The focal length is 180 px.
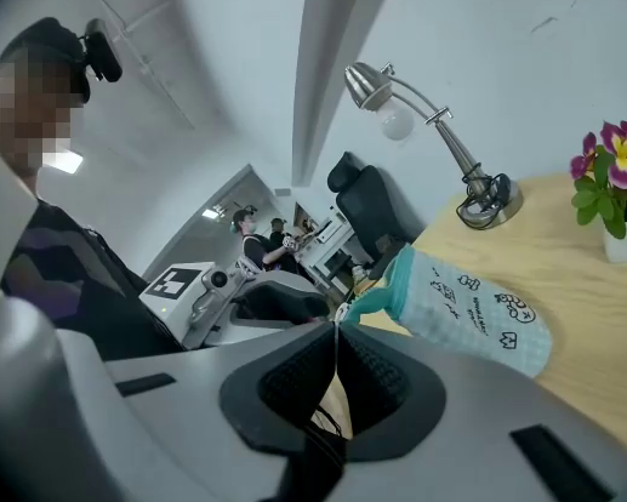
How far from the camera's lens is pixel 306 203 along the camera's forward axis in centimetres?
239.4

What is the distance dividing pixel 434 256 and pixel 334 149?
3.487 ft

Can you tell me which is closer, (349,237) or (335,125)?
(335,125)

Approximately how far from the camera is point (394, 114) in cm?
19.0

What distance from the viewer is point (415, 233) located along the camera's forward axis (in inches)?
41.84

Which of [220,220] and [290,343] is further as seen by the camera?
[220,220]

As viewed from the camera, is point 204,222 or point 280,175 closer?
point 280,175

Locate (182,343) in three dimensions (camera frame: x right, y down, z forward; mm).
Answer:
(-127, 91, 152)

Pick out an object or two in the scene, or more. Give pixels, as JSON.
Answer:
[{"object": "pouch", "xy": [472, 311]}]

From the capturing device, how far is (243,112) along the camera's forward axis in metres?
1.448

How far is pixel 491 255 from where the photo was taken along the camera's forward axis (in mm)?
235

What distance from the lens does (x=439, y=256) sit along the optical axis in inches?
14.12

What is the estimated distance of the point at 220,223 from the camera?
4.138 metres

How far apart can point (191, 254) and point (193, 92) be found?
3.412 meters

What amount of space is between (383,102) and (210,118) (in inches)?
125.43

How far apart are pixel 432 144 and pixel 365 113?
1.130 feet

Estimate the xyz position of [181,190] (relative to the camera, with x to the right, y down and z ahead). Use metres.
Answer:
(-1.866, -0.788, 2.213)

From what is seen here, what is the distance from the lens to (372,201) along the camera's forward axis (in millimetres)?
1029
